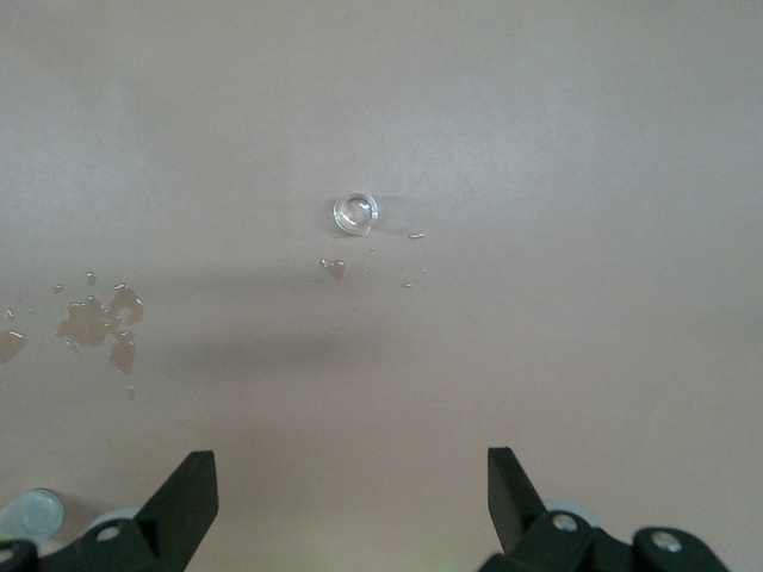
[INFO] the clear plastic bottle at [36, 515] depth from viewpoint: 64 cm
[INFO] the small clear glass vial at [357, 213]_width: 6 cm
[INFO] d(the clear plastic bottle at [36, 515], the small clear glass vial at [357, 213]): 61 cm
